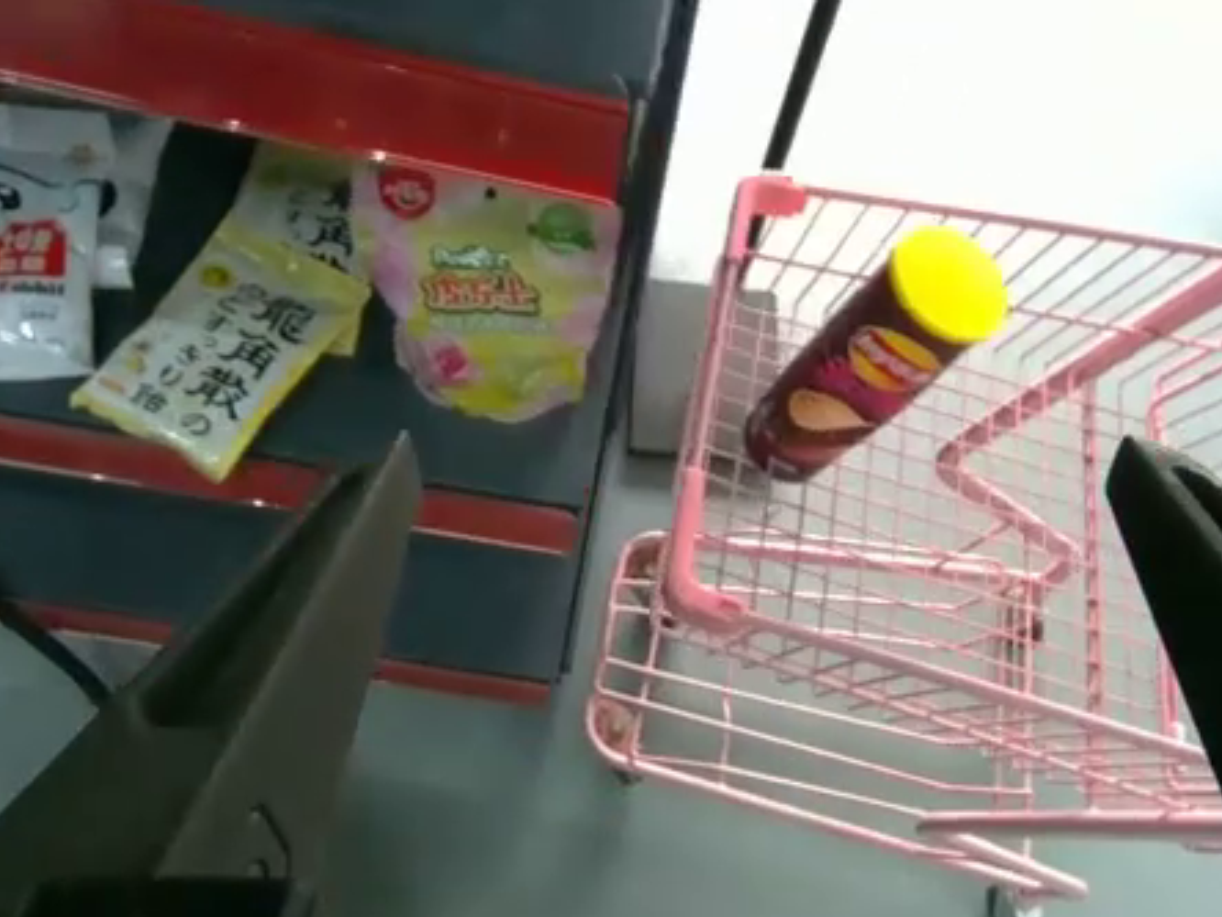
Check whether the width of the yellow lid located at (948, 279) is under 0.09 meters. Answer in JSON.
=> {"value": true}
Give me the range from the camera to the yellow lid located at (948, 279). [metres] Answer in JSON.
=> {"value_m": 0.465}
